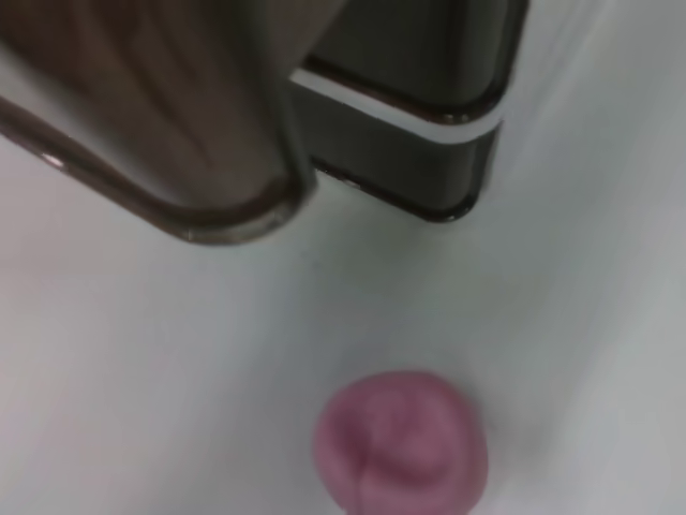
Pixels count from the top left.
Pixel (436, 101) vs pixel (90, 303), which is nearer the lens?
pixel (436, 101)
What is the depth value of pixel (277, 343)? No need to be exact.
0.30 m
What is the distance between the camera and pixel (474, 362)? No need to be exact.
0.28 m
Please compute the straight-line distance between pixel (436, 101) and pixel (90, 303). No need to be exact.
0.20 m
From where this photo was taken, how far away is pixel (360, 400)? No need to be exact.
0.28 m
